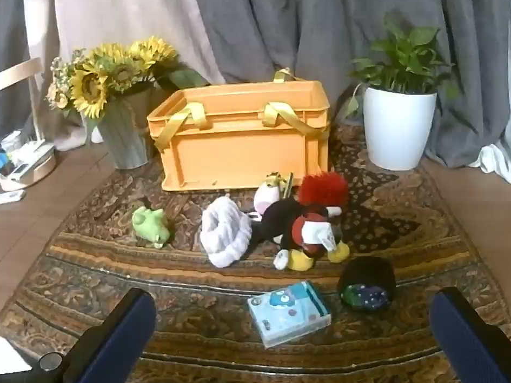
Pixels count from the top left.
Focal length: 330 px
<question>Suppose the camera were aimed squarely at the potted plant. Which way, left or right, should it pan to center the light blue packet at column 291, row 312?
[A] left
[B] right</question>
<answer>[A]</answer>
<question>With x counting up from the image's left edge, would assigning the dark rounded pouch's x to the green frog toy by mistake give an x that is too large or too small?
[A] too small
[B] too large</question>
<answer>[B]</answer>
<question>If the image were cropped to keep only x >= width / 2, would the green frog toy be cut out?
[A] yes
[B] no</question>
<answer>[A]</answer>
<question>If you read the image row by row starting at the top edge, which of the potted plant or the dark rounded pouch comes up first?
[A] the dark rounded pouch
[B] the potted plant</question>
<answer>[B]</answer>
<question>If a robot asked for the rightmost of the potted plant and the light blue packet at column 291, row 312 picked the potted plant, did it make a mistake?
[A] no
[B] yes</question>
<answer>[A]</answer>
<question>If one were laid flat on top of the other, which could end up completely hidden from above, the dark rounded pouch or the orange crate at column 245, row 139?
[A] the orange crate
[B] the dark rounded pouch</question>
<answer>[B]</answer>
